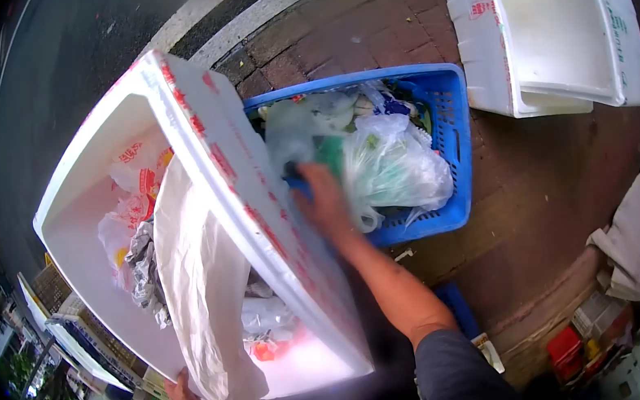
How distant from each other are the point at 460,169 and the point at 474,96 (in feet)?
1.215

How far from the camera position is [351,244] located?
398 millimetres

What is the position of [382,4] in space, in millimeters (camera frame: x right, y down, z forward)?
(203, -688, 655)

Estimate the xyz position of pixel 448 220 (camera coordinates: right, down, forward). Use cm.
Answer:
(33.2, 5.4, 58.7)

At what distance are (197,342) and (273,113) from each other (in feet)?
1.841

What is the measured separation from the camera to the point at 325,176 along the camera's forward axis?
0.425 m

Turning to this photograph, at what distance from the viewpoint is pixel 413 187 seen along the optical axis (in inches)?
22.62

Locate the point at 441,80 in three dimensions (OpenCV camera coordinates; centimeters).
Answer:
(31.0, -31.2, 53.7)

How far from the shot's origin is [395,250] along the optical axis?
3.397ft

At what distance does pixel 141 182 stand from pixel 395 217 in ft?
1.984

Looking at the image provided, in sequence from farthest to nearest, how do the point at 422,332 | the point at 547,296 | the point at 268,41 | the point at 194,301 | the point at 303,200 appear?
the point at 547,296 → the point at 268,41 → the point at 303,200 → the point at 422,332 → the point at 194,301

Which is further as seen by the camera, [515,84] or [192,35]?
[192,35]

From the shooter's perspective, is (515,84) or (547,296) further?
(547,296)

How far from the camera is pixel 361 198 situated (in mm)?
575

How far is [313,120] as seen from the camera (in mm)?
683

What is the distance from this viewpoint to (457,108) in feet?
1.573

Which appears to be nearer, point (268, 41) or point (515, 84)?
point (515, 84)

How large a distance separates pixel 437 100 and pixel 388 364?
687mm

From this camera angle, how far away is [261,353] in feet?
1.533

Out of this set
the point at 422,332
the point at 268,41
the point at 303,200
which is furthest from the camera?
the point at 268,41

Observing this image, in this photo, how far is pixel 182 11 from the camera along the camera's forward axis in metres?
0.733

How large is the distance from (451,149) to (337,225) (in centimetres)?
40.7

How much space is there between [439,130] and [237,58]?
0.716 meters
